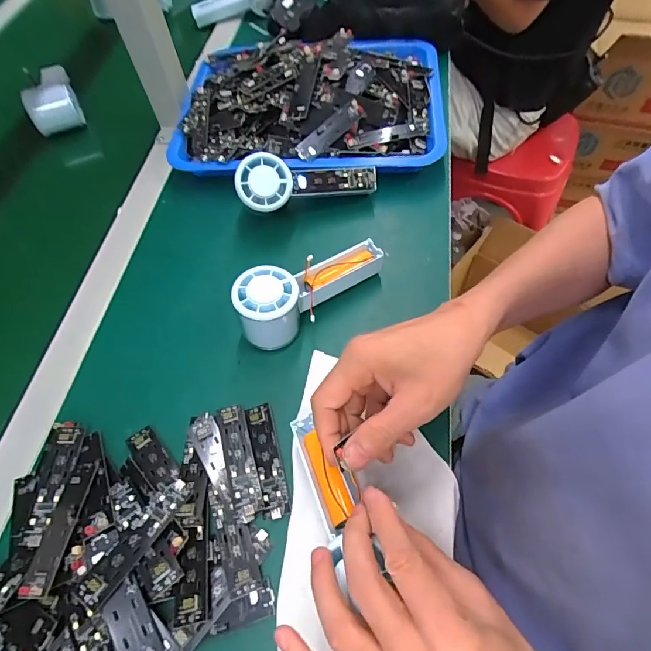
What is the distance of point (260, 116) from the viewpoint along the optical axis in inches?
19.39

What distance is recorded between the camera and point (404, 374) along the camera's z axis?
0.898ft

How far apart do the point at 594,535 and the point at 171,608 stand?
29.4 centimetres

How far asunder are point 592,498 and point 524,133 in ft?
2.711

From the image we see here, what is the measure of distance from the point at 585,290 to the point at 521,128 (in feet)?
2.174

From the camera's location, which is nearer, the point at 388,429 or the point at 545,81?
the point at 388,429

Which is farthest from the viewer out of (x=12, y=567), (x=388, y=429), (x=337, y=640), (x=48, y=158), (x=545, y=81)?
(x=545, y=81)

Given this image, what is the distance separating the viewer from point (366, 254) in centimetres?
41.4

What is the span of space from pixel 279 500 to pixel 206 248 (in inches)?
11.46

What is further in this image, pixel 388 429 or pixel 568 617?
pixel 568 617

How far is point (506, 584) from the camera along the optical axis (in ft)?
1.283

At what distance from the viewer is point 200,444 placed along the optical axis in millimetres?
351

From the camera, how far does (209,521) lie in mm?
324

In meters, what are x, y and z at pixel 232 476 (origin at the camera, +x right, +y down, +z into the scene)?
(-0.074, 0.120, 0.336)

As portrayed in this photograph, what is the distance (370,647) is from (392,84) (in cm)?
56.6

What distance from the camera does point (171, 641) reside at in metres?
0.280

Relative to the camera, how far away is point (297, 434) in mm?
336

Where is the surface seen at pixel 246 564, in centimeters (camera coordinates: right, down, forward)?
(-5.7, 17.4, 30.8)

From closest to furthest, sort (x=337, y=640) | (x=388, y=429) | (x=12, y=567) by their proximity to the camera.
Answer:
(x=337, y=640)
(x=388, y=429)
(x=12, y=567)

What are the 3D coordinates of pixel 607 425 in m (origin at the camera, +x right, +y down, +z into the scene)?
(0.170, 0.061, 0.256)

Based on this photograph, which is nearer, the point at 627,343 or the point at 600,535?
the point at 600,535

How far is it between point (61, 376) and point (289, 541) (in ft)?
0.874

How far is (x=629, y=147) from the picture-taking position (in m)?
1.221
